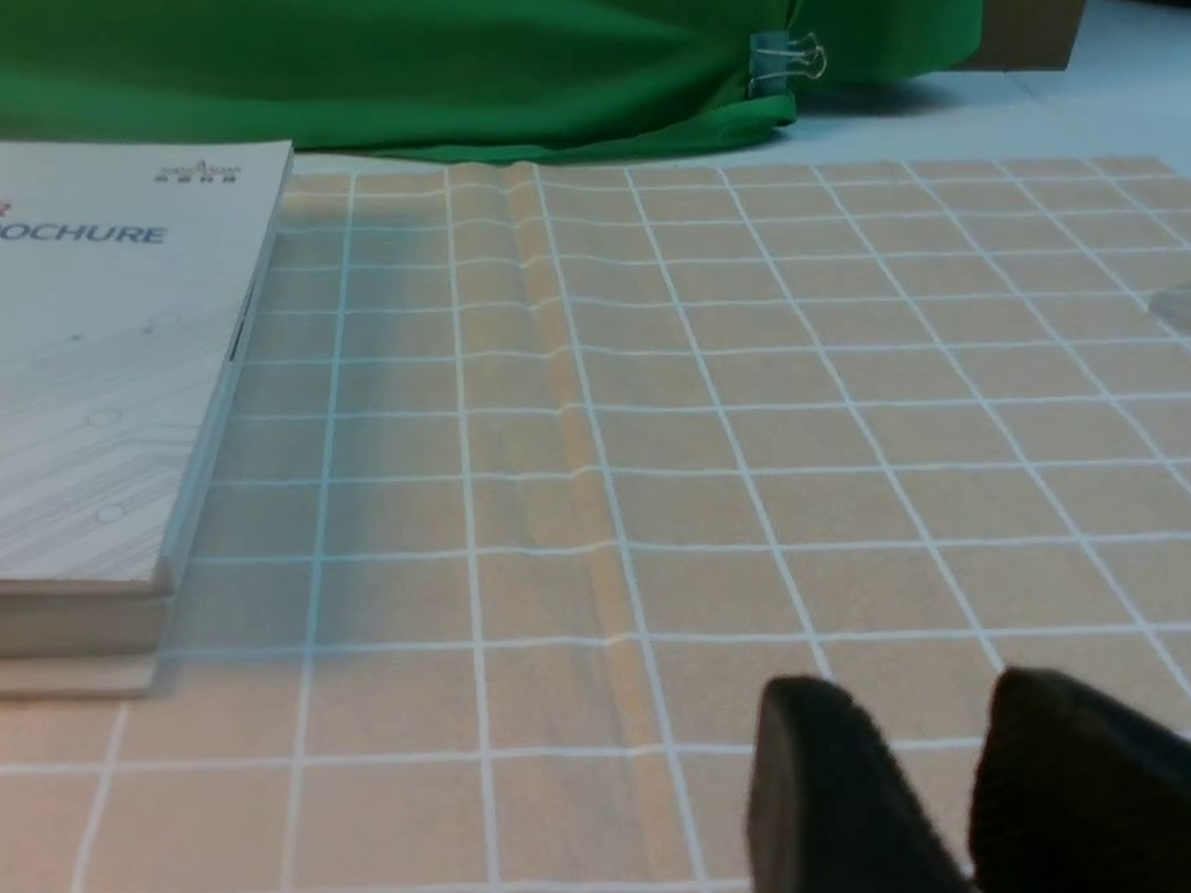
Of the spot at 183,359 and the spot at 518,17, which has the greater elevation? the spot at 518,17
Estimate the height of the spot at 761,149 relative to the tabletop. about 0.0 inches
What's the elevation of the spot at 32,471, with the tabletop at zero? about 1.5 inches
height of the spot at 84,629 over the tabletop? about 0.6 inches
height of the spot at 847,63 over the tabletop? about 1.2 inches
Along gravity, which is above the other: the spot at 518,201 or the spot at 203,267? the spot at 203,267
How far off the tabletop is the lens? about 9.3 inches
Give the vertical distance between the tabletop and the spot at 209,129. about 0.7 inches
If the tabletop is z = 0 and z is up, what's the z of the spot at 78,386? about 1.5 inches
